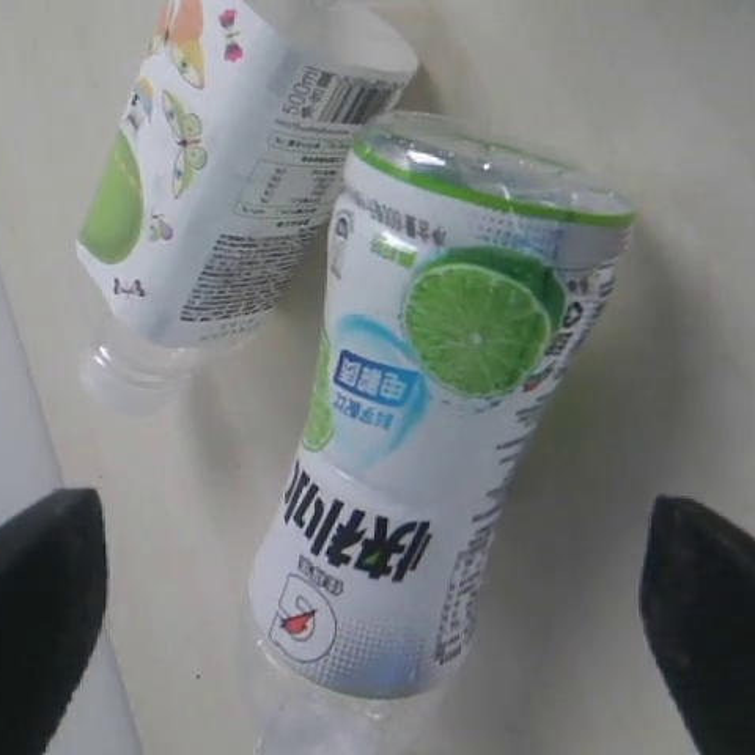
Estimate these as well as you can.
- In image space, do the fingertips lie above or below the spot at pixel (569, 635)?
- above
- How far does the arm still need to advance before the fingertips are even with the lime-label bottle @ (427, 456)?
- approximately 6.0 cm
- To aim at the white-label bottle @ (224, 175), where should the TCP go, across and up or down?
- left by 4.4 cm and up by 4.0 cm
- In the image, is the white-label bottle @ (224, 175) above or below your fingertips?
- above
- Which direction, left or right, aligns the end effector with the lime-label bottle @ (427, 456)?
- right
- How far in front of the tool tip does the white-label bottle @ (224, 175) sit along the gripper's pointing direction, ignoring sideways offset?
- approximately 11.6 cm
